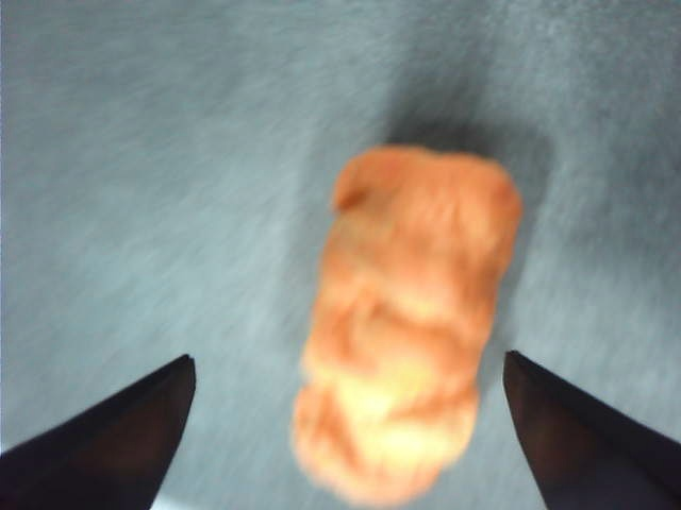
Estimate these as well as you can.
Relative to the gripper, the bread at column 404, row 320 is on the right.
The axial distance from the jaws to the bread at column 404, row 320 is 1 centimetre.
